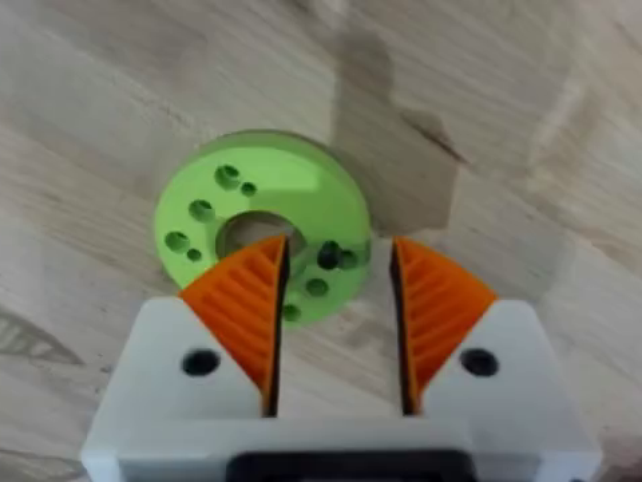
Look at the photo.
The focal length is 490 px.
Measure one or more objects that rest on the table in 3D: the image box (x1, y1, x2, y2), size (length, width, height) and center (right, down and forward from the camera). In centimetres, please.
green plastic disc: [155, 131, 370, 325], [8.5, 7.6, 2.1], [-2.1, -0.7, 20.2] cm

